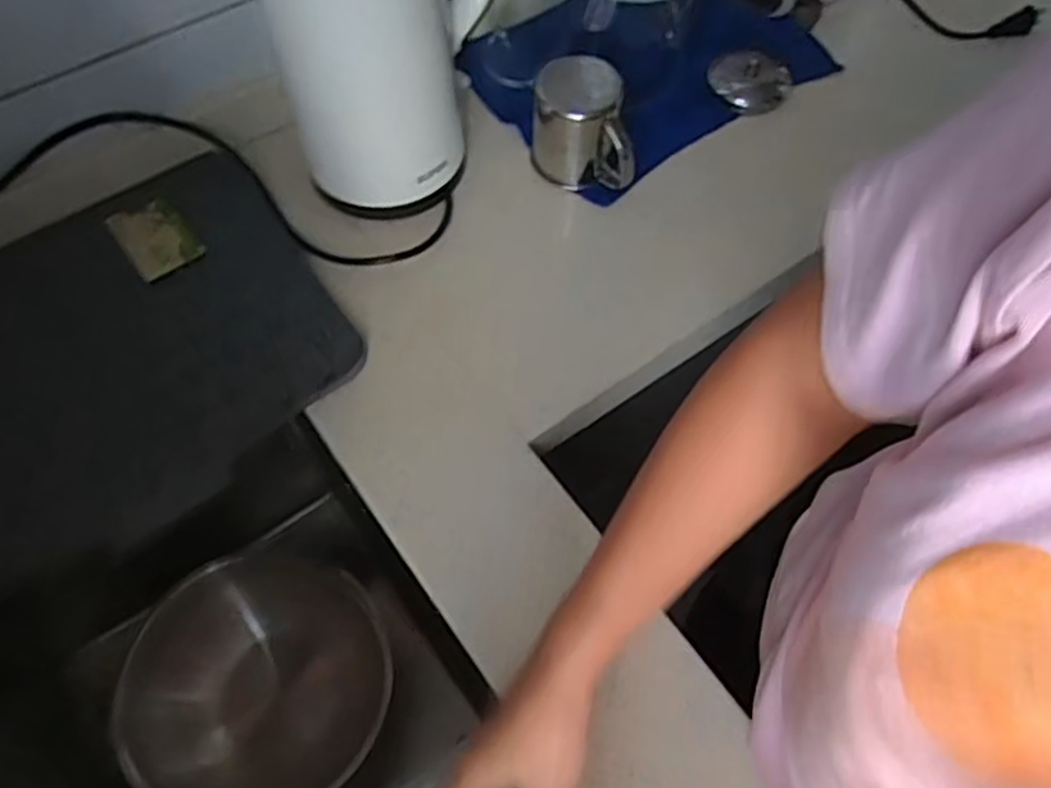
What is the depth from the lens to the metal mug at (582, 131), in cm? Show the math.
Opposite edges: (573, 55), (573, 192)
True span across the line of sight: about 11.9 cm
Span in pixels = 192 - 55 = 137 px
Focal length: about 780 px
Distance = focal length * true span / span in pixels = 780 * 11.9 / 137 = 67.8 cm
